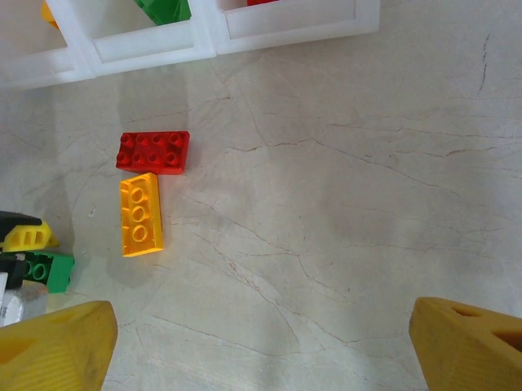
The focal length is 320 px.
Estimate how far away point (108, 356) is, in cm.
9.1
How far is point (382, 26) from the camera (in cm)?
24.2
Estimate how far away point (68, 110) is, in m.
0.329
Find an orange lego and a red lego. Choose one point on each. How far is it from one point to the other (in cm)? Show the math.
Orange lego: pixel (142, 232), depth ≈ 25.6 cm
Red lego: pixel (158, 152), depth ≈ 25.8 cm
Offset across the image ≈ 6.5 cm
Depth offset = 25.8 − 25.6 = 0.2 cm
Straight-line distance = √(offset across the image² + depth offset²) = √(6.5² + 0.2²) = 6.5 cm
